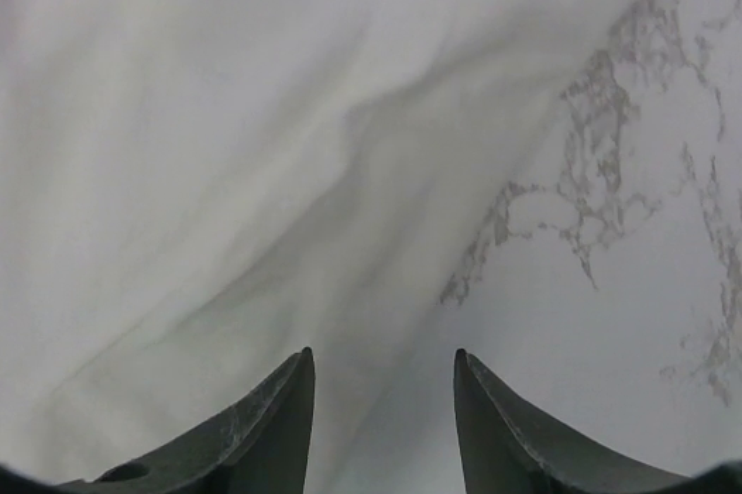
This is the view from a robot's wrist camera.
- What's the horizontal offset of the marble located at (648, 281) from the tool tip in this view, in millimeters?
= right by 89
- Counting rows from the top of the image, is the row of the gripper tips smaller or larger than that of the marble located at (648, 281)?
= Larger.
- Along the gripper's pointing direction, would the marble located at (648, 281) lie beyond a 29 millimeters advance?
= Yes.
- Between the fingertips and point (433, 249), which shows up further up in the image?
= Point (433, 249).
